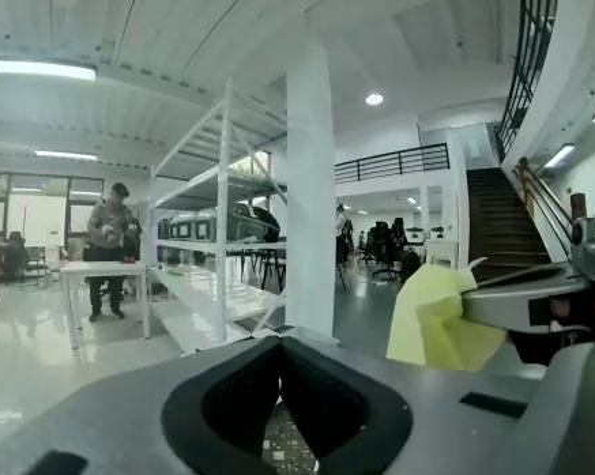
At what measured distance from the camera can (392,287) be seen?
11.188 feet

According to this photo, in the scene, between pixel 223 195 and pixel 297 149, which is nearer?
pixel 223 195

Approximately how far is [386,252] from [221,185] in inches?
142.51

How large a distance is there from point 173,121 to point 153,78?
1187mm

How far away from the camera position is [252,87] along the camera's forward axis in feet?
7.031

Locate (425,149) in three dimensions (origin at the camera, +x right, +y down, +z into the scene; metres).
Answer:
(3.890, -2.624, 5.462)

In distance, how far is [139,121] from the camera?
8.222ft

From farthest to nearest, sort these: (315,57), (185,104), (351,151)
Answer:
(351,151)
(185,104)
(315,57)

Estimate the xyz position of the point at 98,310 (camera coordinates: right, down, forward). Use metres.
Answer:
(-2.489, 0.960, 1.836)

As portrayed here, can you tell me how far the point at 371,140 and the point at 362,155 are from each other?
0.553 metres

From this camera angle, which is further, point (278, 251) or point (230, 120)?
point (278, 251)

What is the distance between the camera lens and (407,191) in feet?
19.495

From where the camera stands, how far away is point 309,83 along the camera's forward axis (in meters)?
1.231

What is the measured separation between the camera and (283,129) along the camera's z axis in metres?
1.408

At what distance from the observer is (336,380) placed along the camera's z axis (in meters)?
0.063

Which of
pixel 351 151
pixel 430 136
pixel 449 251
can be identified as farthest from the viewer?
pixel 351 151

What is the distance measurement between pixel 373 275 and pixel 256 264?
2.554 metres

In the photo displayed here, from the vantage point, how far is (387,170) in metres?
6.122

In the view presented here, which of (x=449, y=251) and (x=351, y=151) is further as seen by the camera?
(x=351, y=151)

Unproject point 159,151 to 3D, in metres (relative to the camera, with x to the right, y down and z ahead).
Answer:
(-2.852, -1.821, 3.560)

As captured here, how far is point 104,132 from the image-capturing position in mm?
2489

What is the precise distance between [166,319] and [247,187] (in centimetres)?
170.6

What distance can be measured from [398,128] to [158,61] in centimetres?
637.5
